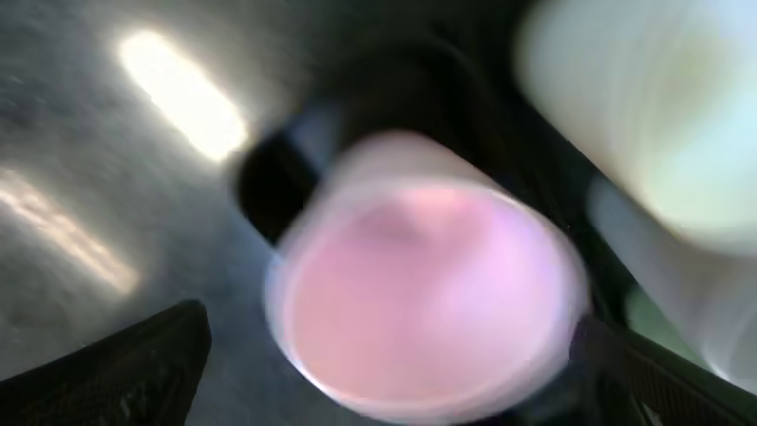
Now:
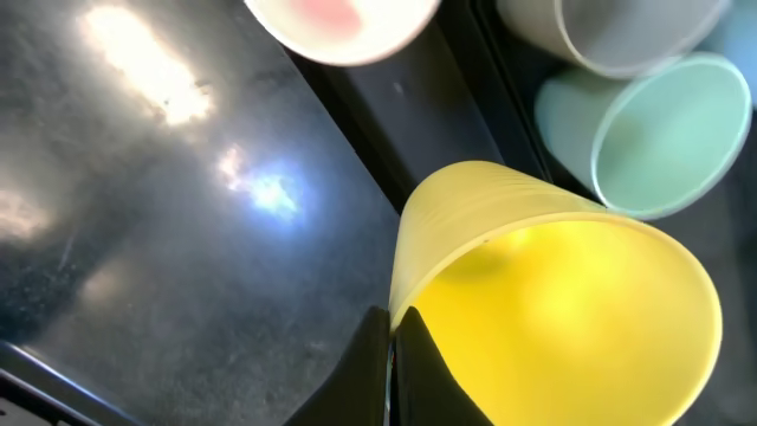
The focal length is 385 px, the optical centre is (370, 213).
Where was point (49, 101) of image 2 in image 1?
[79, 320]
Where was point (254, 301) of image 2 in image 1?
out of view
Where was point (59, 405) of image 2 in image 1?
out of view
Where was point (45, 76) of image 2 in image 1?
[74, 299]
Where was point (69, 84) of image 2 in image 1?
[99, 304]
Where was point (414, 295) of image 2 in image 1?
moved
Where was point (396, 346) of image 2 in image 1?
on the gripper
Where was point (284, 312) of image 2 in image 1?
out of view
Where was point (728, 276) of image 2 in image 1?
out of view
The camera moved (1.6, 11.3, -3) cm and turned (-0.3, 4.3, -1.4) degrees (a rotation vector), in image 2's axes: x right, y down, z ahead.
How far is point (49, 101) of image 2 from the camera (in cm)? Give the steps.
In image 1: (79, 320)
Lens distortion: small
With the camera's turn undone = (79, 320) rotated by (0.3, -4.3, 1.4) degrees = (29, 317)
Disparity in y = 317 - 101 = 216 px
Pixels from centre = 317 - 213 = 104 px
Depth = (focal length * move down - pixels from centre * move ahead) / disparity = (385 * 11.3 - 104 * (-3)) / 216 = (4350.5 - (-312)) / 216 = 4662.5 / 216 = 21.6 cm
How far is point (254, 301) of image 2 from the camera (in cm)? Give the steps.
In image 1: out of view, so can't triangulate
Estimated depth ≈ 28.5 cm
